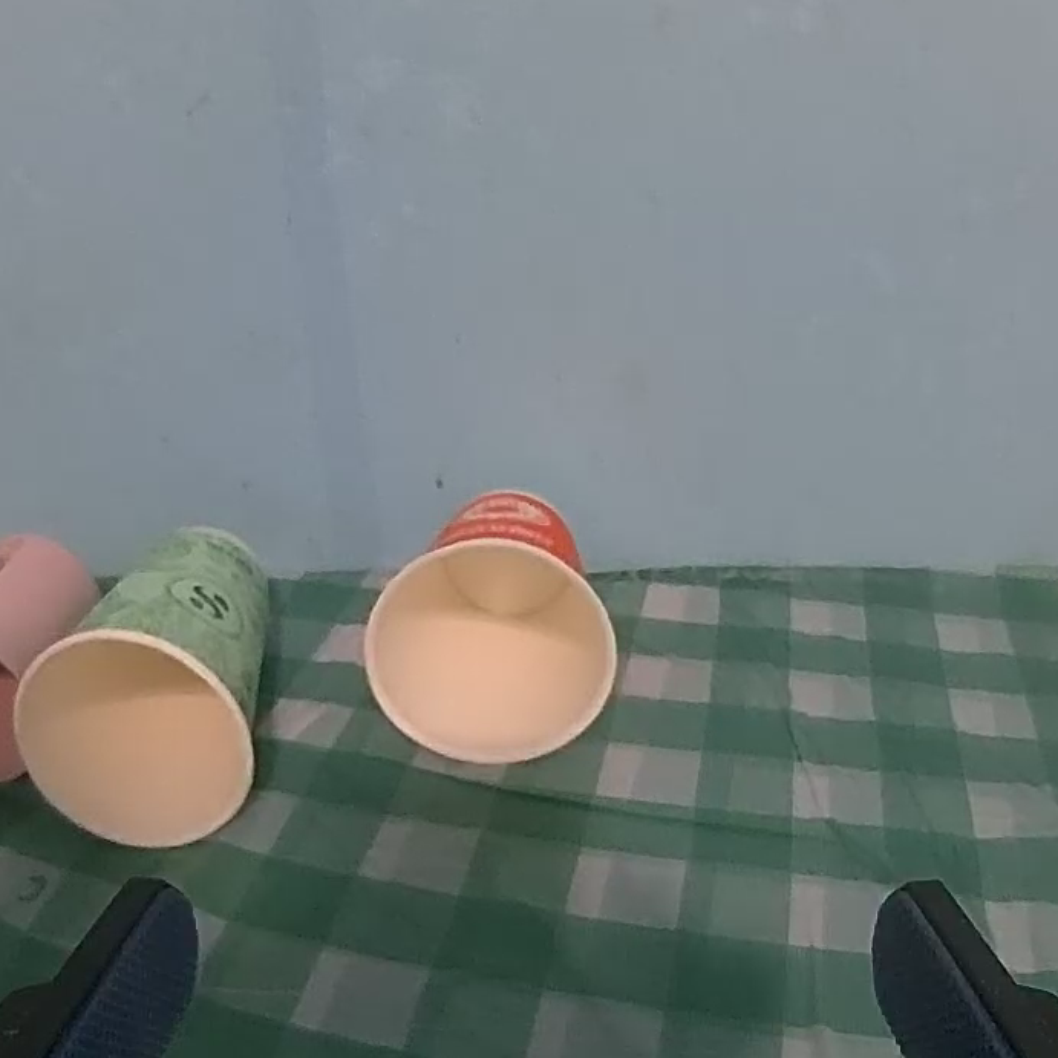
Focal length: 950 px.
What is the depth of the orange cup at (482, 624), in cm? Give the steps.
Real size: about 8.6 cm
Edge pixels: (417, 559), (586, 728)
Size in the image = sqrt((586 - 417)^2 + (728 - 559)^2) = 239 px
Distance from the camera = focal length * real size / size in the image = 950 * 8.6 / 239 = 34.2 cm
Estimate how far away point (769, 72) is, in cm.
32.8
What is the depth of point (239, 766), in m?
0.311
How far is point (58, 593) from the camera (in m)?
0.371
